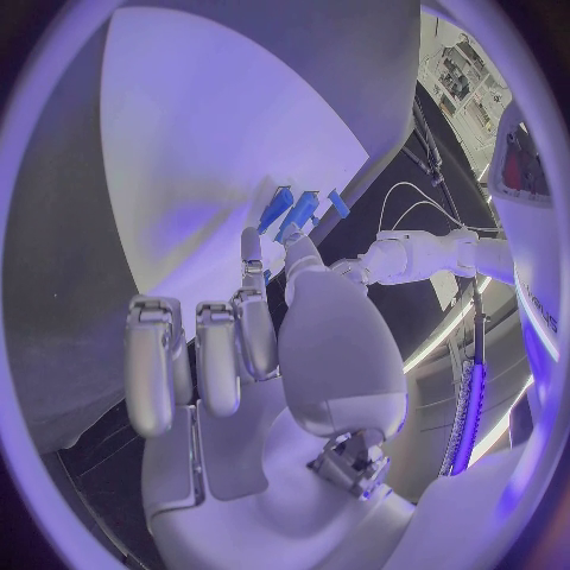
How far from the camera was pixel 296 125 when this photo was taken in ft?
0.30

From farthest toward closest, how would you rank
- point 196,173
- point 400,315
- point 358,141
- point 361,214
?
point 400,315 → point 361,214 → point 358,141 → point 196,173

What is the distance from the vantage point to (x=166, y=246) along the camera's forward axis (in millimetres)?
93

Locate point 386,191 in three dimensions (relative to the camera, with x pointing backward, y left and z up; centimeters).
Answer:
(-55.5, -46.4, 32.1)

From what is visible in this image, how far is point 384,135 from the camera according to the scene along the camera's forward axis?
0.720 feet

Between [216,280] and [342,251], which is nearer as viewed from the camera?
[216,280]

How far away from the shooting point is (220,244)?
14.3 centimetres

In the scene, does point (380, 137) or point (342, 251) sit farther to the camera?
point (342, 251)

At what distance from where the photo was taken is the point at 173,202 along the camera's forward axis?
75 millimetres

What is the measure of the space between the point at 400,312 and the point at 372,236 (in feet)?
1.84

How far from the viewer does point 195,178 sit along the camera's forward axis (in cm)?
7.4

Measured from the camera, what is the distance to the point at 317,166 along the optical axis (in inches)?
6.22

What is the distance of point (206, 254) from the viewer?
138 millimetres

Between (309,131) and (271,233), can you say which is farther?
(271,233)

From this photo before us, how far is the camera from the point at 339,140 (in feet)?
0.47

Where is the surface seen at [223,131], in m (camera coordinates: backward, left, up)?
(-0.065, 0.029, 0.063)

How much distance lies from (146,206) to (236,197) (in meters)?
0.07

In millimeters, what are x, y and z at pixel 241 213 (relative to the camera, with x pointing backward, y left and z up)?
(-132, 33, 50)

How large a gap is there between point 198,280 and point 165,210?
0.316 ft

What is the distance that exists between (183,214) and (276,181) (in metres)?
0.08

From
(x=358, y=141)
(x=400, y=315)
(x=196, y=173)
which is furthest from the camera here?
(x=400, y=315)

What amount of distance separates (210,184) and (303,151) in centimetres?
8.6

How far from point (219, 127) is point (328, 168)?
0.517 feet
